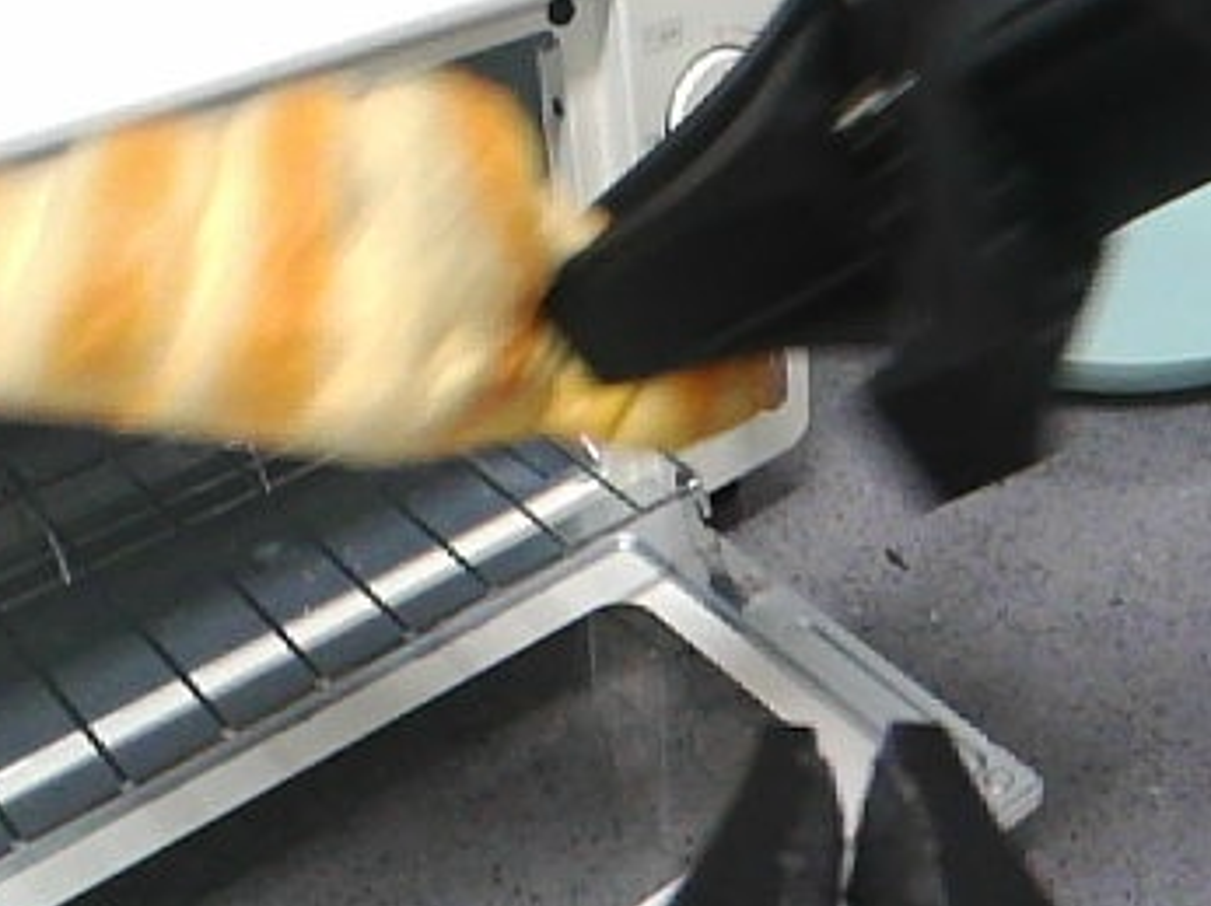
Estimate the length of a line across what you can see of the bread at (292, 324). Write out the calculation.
Real size ~ 5.5 cm
Edges: (281, 93), (299, 450)
Size in the image = sqrt((299 - 281)**2 + (450 - 93)**2) = 357 px
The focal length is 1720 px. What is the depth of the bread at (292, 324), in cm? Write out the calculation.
Distance = focal length * real size / size in the image = 1720 * 5.5 / 357 = 26.5 cm
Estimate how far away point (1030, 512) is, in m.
0.568
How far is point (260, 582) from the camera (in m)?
0.467
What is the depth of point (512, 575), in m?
0.476
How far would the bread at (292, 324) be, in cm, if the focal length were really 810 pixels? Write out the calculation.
Distance = focal length * real size / size in the image = 810 * 5.5 / 357 = 12.5 cm
